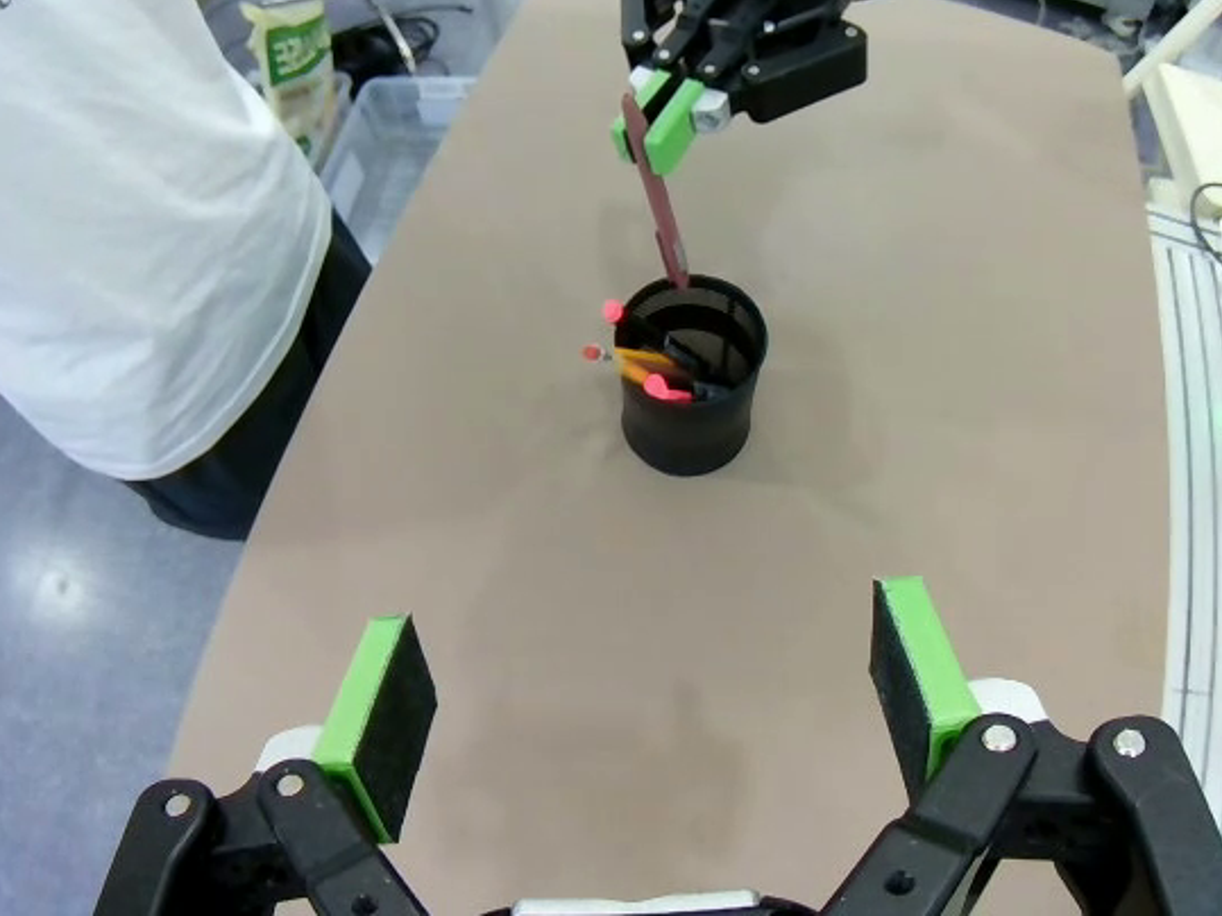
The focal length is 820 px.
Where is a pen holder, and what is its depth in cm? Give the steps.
Position in the image: (715, 332)
Endpoints: (687, 289), (702, 472)
Size in the image = √((702 − 687)² + (472 − 289)²) = 184 px
Actual size ≈ 11.2 cm
Distance from the camera = focal length × actual size / size in the image = 820 × 11.2 / 184 = 49.9 cm
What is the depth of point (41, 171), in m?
0.410
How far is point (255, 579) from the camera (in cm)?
47.8
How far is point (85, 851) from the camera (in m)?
1.161
